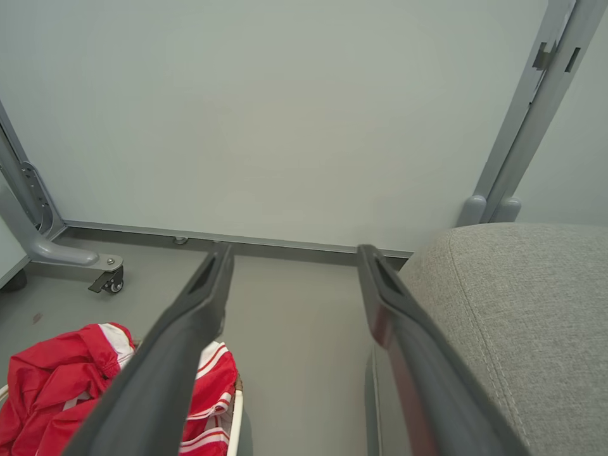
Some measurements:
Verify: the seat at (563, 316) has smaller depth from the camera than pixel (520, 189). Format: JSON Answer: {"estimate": true}
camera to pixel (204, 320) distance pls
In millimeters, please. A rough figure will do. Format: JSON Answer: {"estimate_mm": 83}
